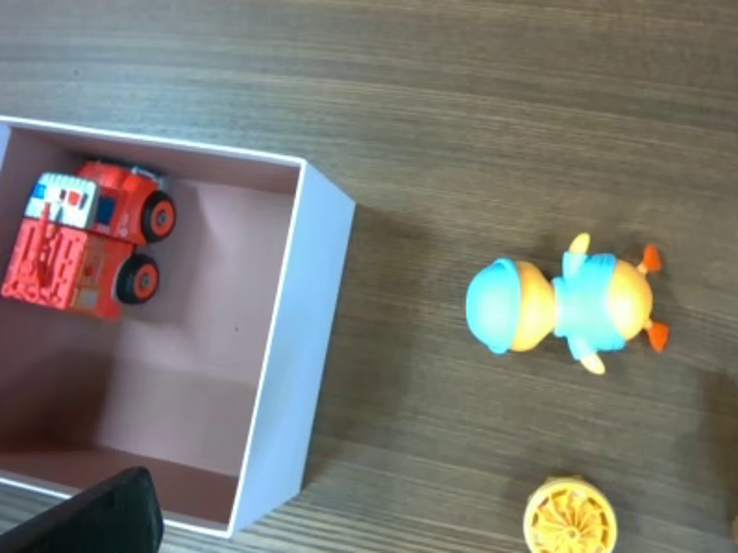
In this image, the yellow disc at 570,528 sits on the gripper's right.
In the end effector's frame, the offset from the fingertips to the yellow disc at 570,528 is 0.060 m to the right, 0.193 m down and 0.174 m forward.
